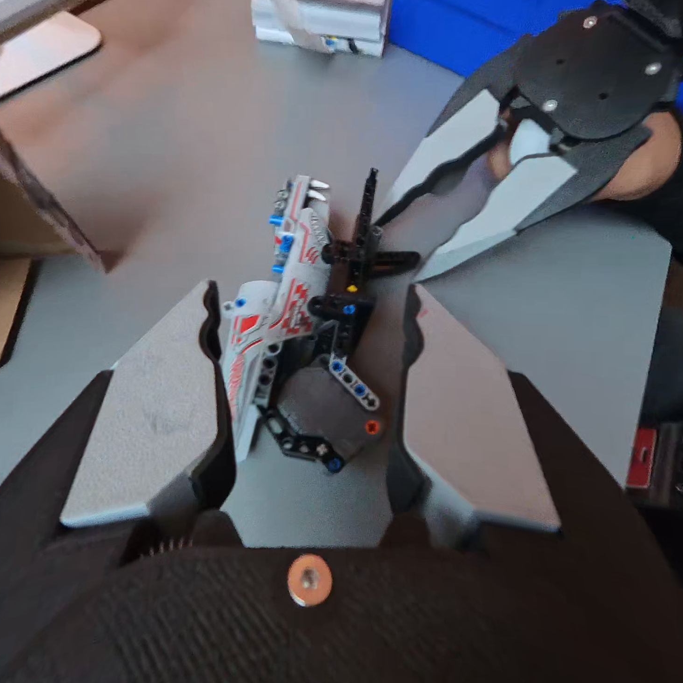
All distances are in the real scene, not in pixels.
Say how far point (x=530, y=18) is from point (x=390, y=387).
Answer: roughly 13 inches
Report the depth value at point (x=530, y=18).
Answer: roughly 12 inches
Along the viewing direction, how far away is point (x=390, y=387)?
Answer: roughly 9 inches
Is point (x=156, y=538) less than 2 inches away from where the picture was taken?
Answer: no
Depth estimate for point (x=572, y=83), please.
Answer: roughly 8 inches
